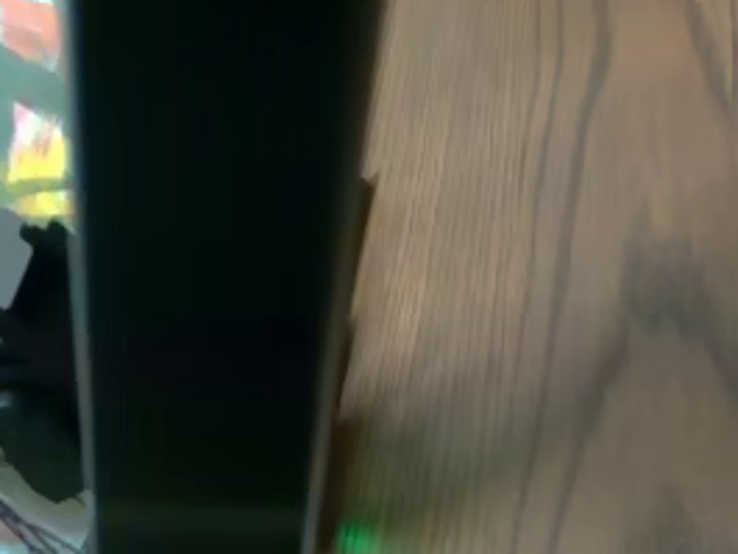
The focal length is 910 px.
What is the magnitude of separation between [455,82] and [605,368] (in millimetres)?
246

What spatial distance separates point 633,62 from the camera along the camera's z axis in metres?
0.438

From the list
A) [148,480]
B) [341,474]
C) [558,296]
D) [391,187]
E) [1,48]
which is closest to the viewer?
[148,480]

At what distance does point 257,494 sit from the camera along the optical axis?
58mm

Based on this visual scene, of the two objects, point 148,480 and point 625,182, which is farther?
point 625,182

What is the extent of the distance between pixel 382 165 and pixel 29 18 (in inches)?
24.37

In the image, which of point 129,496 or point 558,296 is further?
point 558,296

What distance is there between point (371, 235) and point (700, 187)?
0.630ft

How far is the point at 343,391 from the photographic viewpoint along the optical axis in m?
0.456

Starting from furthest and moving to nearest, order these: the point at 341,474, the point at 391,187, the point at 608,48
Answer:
the point at 391,187 > the point at 608,48 > the point at 341,474

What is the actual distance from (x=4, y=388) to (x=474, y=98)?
0.308m

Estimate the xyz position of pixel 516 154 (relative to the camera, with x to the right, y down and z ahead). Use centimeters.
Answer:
(6.9, -6.1, 46.4)

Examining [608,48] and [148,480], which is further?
[608,48]

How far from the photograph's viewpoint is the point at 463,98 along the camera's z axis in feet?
1.744

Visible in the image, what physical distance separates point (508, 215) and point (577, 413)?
121 mm

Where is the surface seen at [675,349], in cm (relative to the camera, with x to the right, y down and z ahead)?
(10.0, 2.3, 33.7)

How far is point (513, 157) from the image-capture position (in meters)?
0.465

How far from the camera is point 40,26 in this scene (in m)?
0.979

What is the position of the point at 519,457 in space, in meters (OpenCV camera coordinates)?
(0.052, 0.065, 0.357)

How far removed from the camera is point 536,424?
361 millimetres

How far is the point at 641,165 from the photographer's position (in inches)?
15.67

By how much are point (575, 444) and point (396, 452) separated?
8.6 cm

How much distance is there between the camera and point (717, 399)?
316mm
